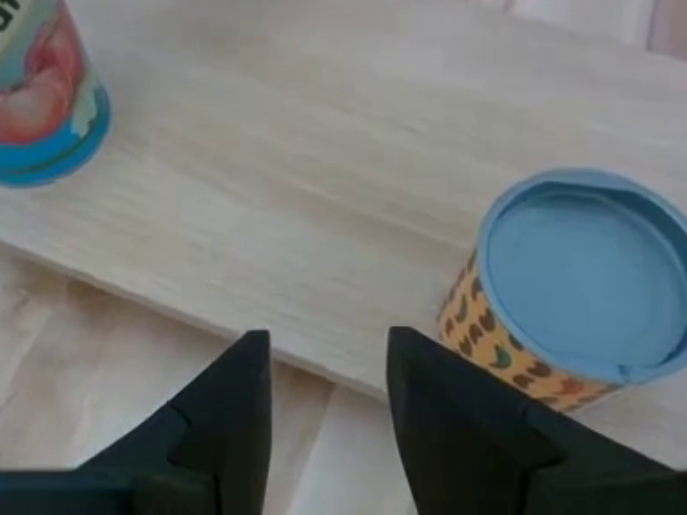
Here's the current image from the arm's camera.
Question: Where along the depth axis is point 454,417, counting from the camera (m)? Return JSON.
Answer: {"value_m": 0.077}

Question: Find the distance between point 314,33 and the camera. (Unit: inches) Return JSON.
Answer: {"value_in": 11.0}

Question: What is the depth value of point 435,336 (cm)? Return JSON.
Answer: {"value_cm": 21.9}

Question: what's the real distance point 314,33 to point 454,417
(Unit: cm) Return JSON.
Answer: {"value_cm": 24.1}

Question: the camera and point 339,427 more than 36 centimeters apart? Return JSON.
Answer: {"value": false}

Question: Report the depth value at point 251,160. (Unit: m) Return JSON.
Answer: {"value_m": 0.246}

